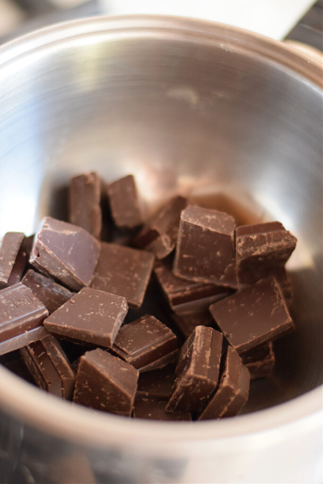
### Which of the spot at (134,46) or the chocolate chunk at (196,370) is the shorter distance from the camera?
The chocolate chunk at (196,370).

### How far is the spot at (236,305) from me, looking through this camera (cm)?
22.2 centimetres.

### what is distance of the spot at (216,37) to the camera
In cm, please.
23.5 centimetres.

### what depth is the spot at (102,72) at
In cm, please.
24.2 centimetres.

### distance the chocolate chunk at (196,370) and the spot at (134,46)
In cm, please.
13.1 centimetres.

### How much distance lies between the spot at (216,37) and the spot at (236,305), point to point (cm)?
10.5 centimetres.

